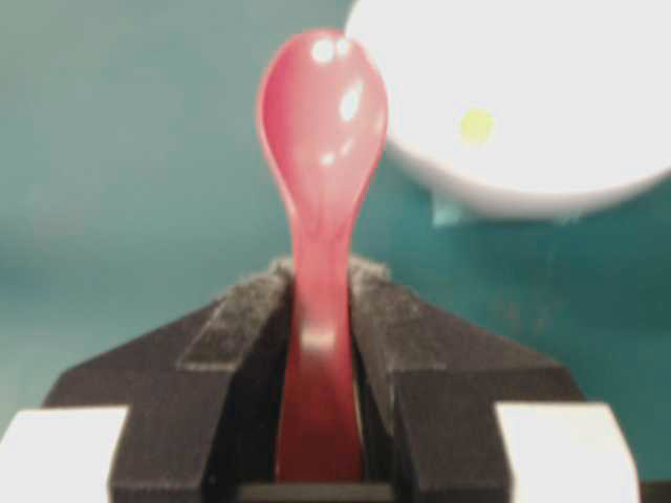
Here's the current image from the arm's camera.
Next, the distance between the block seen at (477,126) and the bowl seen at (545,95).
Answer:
4.5 centimeters
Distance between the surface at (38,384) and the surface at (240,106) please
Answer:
17.3 centimeters
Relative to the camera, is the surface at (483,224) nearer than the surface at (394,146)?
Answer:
no
